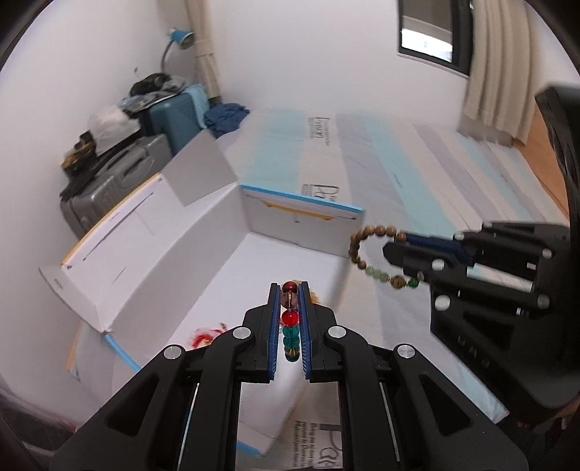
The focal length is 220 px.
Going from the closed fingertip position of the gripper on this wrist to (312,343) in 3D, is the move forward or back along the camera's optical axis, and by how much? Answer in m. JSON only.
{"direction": "back", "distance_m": 0.057}

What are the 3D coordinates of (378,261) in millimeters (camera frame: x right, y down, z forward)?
(176, 47, 409)

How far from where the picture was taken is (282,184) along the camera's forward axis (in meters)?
0.63

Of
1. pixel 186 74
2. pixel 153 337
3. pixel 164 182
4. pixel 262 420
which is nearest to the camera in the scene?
pixel 262 420

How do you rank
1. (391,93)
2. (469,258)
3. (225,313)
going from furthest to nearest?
1. (391,93)
2. (225,313)
3. (469,258)

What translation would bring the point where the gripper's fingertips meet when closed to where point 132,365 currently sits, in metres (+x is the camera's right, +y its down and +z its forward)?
(-0.167, 0.102, 0.035)

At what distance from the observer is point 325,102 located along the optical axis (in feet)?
3.40

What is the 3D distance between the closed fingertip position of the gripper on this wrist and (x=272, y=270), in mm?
274

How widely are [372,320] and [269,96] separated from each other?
117.4 cm

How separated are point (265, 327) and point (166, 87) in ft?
3.55

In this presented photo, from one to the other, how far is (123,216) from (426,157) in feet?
3.53

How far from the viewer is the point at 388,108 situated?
3.294 ft

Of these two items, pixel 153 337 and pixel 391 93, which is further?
pixel 391 93

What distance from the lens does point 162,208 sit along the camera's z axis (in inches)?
19.22

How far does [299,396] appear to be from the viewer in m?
0.24

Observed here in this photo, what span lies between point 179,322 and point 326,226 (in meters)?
0.30

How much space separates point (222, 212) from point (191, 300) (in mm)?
164

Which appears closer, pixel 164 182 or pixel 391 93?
pixel 164 182

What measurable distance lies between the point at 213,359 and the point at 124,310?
9.88 inches

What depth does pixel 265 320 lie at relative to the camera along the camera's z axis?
8.7cm

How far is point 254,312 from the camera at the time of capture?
0.10m

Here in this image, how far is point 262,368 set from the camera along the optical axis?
64mm

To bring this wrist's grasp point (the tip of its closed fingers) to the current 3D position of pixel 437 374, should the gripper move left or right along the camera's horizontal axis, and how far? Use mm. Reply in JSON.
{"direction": "right", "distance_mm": 48}

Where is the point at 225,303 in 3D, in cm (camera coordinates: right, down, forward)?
(-10.6, 11.0, 35.6)

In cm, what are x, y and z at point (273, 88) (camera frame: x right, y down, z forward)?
(-7.6, -80.3, 100.0)

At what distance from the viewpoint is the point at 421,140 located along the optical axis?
875mm
